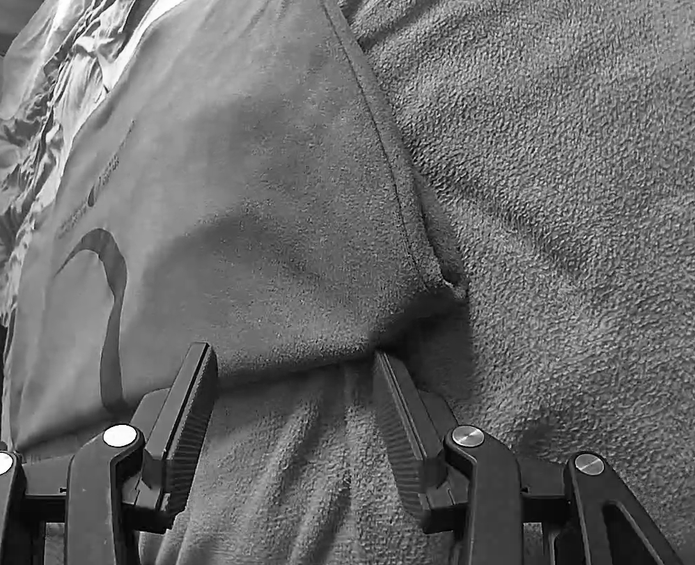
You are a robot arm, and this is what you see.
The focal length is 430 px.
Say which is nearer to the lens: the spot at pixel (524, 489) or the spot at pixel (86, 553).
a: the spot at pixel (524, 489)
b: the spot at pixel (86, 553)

b

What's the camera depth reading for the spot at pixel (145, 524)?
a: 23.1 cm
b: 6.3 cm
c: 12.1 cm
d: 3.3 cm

b

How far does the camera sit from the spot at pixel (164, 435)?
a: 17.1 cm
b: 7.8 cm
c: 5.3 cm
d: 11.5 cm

b

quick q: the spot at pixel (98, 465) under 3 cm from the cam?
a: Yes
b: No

b

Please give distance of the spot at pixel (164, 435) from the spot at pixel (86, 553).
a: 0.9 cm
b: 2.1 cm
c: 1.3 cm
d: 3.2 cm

d

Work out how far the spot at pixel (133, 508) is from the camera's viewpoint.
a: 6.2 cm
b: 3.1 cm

a

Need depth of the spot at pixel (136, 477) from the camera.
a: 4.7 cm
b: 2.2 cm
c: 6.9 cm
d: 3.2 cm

c

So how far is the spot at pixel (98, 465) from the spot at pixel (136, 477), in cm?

0.7 cm

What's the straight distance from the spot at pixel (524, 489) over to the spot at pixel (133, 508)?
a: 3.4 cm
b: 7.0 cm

b

